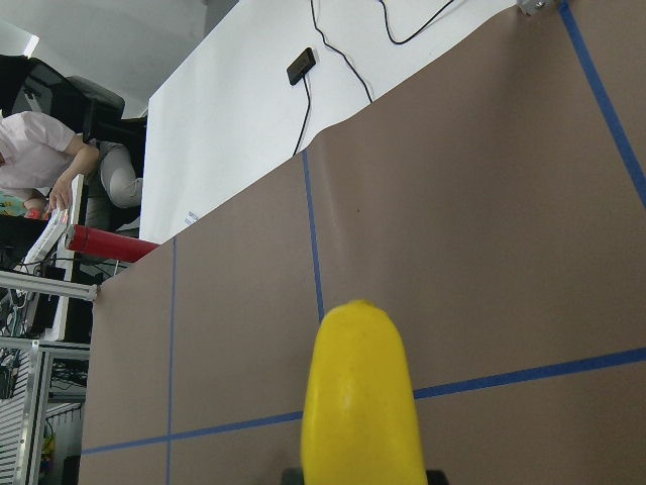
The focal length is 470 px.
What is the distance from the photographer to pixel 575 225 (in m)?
0.439

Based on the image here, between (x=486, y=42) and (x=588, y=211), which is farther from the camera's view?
(x=486, y=42)

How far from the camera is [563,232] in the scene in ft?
1.462

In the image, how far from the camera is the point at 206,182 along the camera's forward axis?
1.170m

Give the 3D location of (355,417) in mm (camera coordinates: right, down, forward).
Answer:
(10, 53, 139)

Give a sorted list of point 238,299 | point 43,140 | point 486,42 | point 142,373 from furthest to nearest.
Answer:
point 43,140
point 142,373
point 238,299
point 486,42

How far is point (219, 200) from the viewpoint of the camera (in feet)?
3.635

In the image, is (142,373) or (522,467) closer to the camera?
(522,467)

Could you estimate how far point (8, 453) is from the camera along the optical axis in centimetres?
156.7

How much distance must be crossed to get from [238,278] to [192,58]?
35.40 inches

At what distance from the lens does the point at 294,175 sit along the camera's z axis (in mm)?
757

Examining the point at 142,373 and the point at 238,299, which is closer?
the point at 238,299

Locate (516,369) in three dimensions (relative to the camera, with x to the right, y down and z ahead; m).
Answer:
(0.186, 0.124, 0.448)

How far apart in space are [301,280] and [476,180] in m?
0.293

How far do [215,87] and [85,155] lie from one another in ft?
3.834

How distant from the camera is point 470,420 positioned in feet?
1.534

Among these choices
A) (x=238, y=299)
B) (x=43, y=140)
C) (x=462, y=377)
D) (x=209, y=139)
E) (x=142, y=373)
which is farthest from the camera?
(x=43, y=140)

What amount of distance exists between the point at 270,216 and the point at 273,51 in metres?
0.514

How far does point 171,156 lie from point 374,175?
35.33 inches

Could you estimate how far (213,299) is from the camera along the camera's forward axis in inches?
33.00

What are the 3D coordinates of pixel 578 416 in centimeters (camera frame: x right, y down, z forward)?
(22.2, 15.2, 40.2)

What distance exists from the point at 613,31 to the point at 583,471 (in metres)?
0.410

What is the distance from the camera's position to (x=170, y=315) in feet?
3.066
